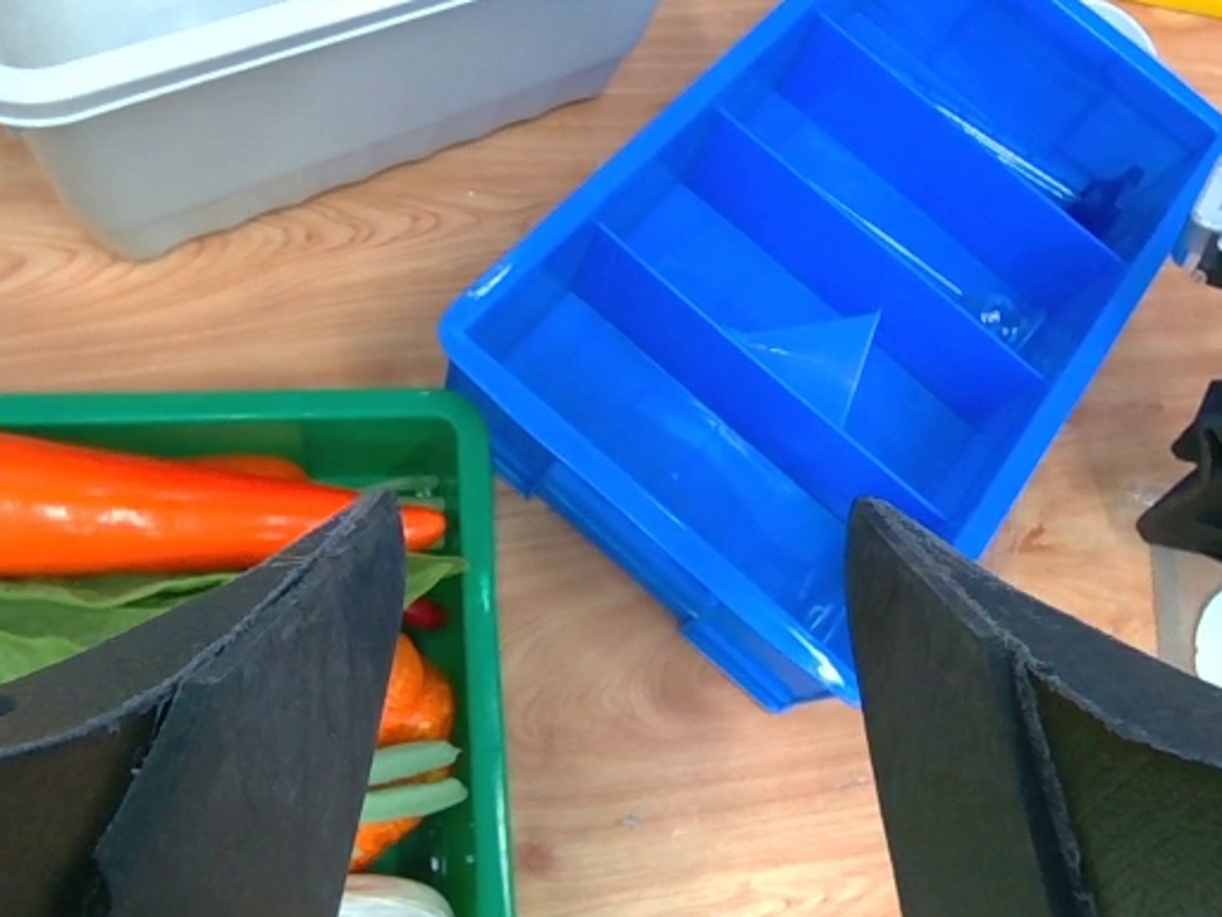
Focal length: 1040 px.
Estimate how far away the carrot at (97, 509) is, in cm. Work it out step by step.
True size ≈ 3.8 cm
Opposite edges: (93, 573), (101, 449)
Size in pixels = sqrt((101 - 93)^2 + (573 - 449)^2) = 124 px
Depth = focal length * true size / size in pixels = 1040 * 3.8 / 124 = 31.9 cm
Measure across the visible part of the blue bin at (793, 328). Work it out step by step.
True size ≈ 19.6 cm
Opposite edges: (659, 117), (1041, 453)
Size in pixels = sqrt((1041 - 659)^2 + (453 - 117)^2) = 509 px
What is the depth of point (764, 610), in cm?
34.4
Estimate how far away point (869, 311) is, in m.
0.471
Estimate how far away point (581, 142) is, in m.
0.496
